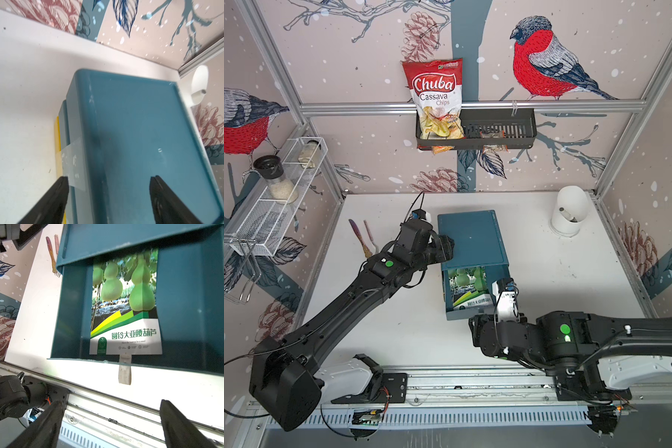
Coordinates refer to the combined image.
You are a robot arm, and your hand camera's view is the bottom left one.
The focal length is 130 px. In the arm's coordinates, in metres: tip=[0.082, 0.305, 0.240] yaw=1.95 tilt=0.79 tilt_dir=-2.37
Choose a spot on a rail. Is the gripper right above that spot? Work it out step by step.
Rail: at (124, 408)
Going straight down, the gripper lands at: (146, 381)
Offset right in the picture ≈ -0.055 m
Offset up in the picture ≈ -0.060 m
Picture right, in the arm's axes = (cos(yaw), sin(yaw)) = (cos(1.95), sin(1.95)) = (-0.370, 0.929)
Picture up, in the arm's axes = (-sin(yaw), cos(yaw)) = (-0.929, -0.370)
Move = offset right × picture right + offset up × picture up = -0.055 × (-0.370, 0.929) + (-0.060) × (-0.929, -0.370) = (0.076, -0.029) m
New position = tip + move = (0.082, 0.305) + (0.076, -0.029) = (0.158, 0.276) m
Distance to move = √(0.076² + (-0.029)²) = 0.081 m
Lined up (within 0.02 m)? 0.081 ≥ 0.02, so no
